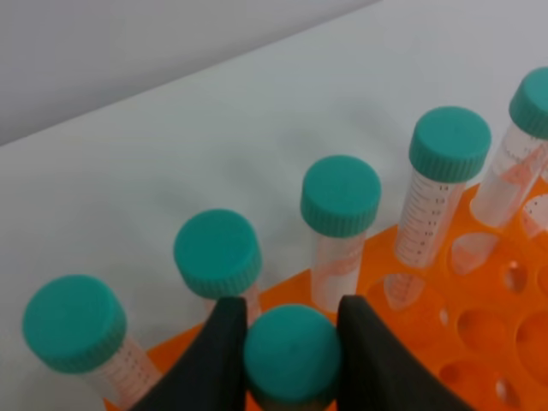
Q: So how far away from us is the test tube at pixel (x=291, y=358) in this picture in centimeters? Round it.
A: around 10 centimeters
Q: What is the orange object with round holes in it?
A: A tube rack
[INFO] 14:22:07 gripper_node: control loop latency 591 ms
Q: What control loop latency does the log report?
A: 591 ms
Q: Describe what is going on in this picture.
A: Several clear plastic tubes with teal caps stand in an orange rack on a pale surface. Dark gripper fingers at the bottom of the view are around one more teal cap. Some of the round holes on the right side of the rack are empty.
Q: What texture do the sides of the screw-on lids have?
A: Fine vertical ridges
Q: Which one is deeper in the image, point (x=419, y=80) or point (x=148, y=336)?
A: point (x=419, y=80)
